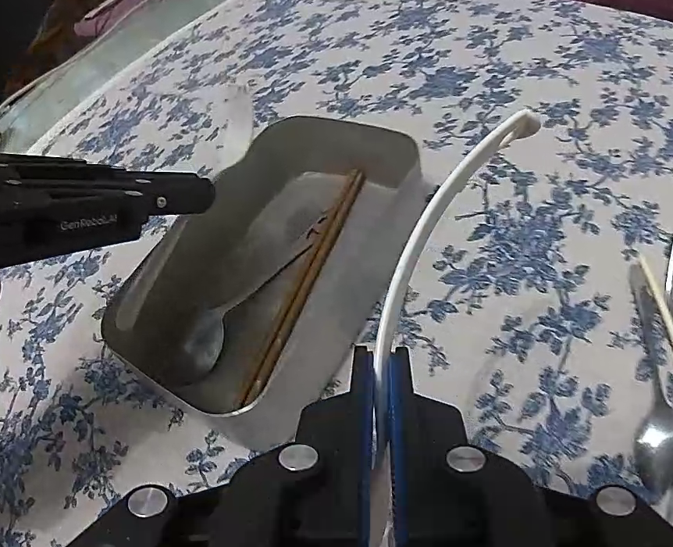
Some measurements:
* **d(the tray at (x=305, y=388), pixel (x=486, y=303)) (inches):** 5
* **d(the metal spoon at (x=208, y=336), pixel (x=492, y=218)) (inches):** 8
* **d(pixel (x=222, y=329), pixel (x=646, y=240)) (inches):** 11
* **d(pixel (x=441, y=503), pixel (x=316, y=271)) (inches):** 9
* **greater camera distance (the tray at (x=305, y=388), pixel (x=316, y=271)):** pixel (x=316, y=271)
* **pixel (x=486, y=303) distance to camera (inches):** 11
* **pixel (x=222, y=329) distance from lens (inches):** 12
